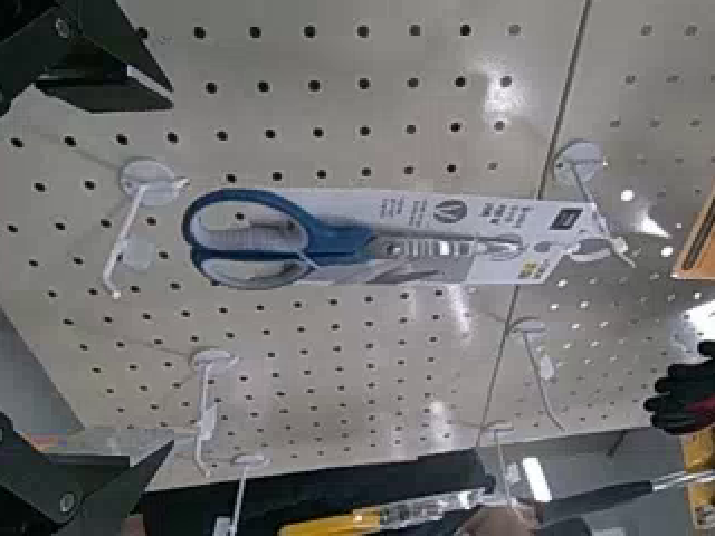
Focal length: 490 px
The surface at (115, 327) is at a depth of 40 cm.
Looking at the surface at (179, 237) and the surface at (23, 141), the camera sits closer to the surface at (23, 141).
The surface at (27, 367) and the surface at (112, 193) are 25 cm apart.
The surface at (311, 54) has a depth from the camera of 27 cm.
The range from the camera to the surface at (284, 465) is 56 cm.
